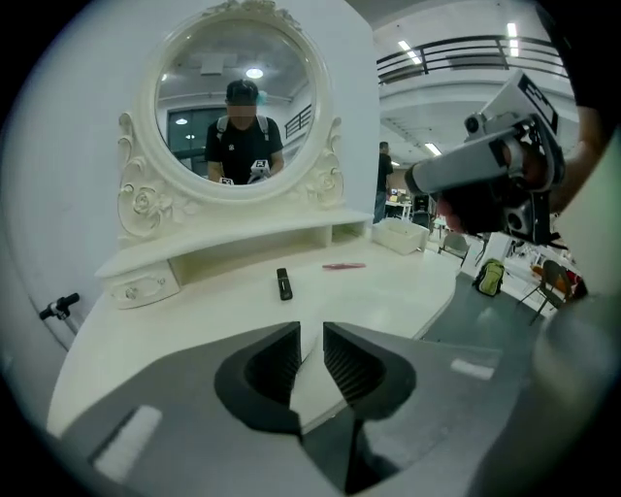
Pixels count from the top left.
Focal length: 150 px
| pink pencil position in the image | (x=344, y=265) |
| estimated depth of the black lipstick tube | 24.8 cm |
